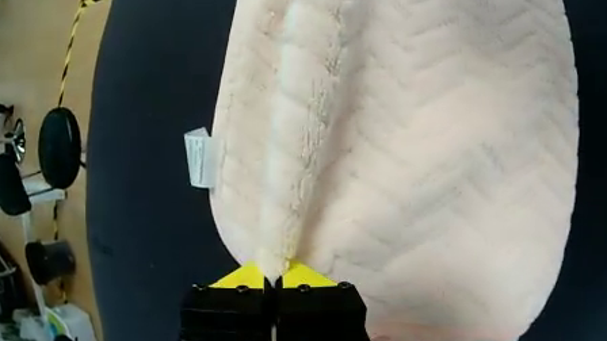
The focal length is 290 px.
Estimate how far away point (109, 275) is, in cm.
21.6
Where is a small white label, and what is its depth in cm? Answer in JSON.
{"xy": [199, 158], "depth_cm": 17.8}
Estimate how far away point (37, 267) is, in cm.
105.8
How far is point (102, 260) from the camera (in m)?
0.22
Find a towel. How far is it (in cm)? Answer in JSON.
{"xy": [408, 96], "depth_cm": 11.8}
